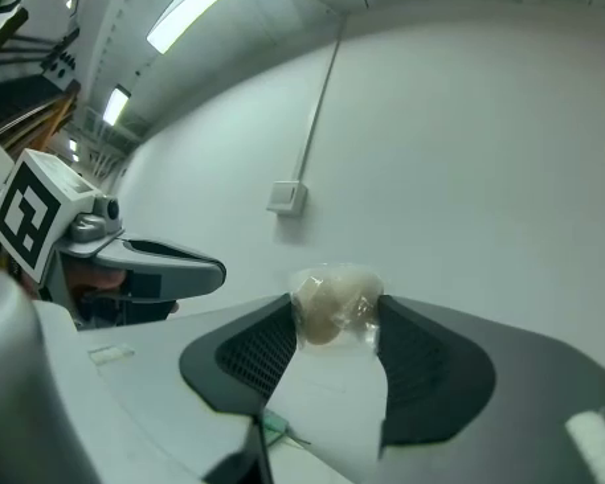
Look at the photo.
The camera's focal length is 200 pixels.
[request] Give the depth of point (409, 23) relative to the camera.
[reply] 44.2 cm.
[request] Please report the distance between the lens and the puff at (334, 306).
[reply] 9.8 cm.
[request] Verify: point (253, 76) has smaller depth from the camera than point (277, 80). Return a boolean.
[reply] False
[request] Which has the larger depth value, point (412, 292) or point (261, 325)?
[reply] Point (412, 292).
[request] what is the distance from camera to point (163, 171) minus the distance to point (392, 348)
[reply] 119.7 cm.
